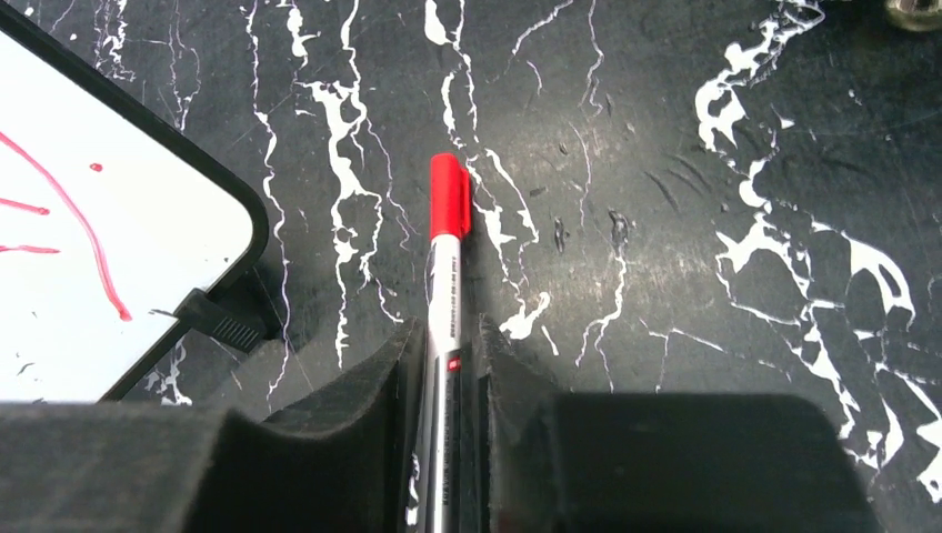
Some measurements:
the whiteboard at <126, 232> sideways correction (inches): 4 to the left
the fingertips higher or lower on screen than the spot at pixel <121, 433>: higher
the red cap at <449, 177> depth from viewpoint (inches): 7
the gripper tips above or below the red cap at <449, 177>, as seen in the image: below
